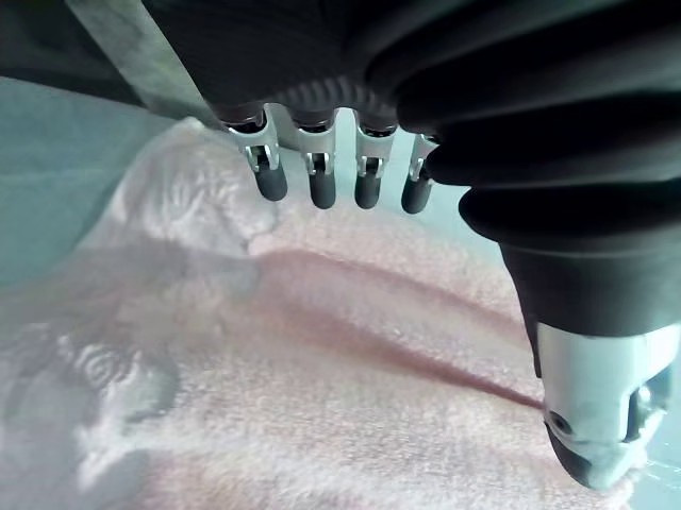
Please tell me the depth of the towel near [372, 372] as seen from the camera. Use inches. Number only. 8.4
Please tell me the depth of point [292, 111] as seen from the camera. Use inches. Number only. 3.7
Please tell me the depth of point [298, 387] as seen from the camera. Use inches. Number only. 8.1
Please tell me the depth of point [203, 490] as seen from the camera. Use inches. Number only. 7.5
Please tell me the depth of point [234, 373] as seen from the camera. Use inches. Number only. 8.0
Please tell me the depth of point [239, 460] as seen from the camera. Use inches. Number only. 7.7
